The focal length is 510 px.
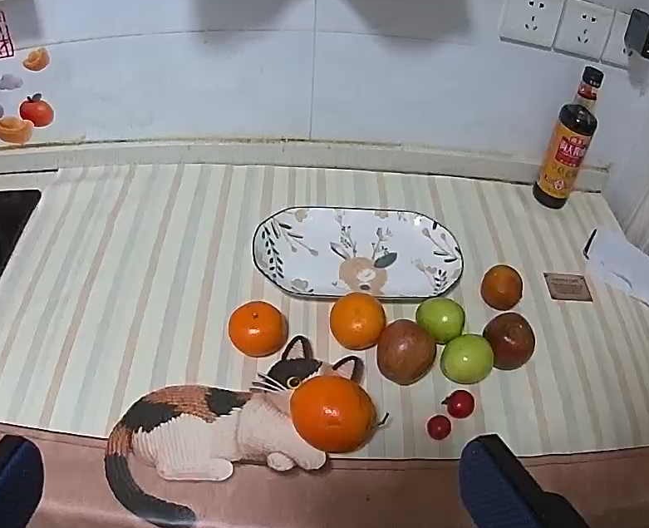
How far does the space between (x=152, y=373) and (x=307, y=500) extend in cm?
21.9

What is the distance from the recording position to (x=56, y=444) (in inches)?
17.88

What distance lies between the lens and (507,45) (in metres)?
0.646

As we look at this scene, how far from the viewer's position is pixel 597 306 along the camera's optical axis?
0.647 metres

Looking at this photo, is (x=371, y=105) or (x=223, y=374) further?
(x=371, y=105)

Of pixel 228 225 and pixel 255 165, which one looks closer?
pixel 228 225

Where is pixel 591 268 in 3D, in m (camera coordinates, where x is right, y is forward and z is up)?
(0.406, 0.696, -0.003)

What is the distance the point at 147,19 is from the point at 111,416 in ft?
1.687

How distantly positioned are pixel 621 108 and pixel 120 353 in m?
0.826

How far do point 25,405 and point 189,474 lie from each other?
209 mm

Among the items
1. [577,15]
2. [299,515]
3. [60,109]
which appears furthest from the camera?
[60,109]

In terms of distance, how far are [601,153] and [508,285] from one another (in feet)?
1.235

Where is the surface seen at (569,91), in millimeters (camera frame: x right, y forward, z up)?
(387, 695, 266)

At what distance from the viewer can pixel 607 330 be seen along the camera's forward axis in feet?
2.031

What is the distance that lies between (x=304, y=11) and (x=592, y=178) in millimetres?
562

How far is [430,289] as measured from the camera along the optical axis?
62.8cm

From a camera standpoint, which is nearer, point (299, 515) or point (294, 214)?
point (299, 515)

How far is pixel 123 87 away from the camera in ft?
2.245

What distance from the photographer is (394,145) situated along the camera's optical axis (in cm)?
77.7

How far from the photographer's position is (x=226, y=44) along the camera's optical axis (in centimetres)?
64.7

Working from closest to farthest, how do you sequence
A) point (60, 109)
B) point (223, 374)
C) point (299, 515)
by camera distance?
point (299, 515) < point (223, 374) < point (60, 109)

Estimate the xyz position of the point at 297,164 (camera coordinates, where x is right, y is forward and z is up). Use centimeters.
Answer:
(-4.0, 79.2, 15.7)

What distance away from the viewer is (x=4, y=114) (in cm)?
69.2
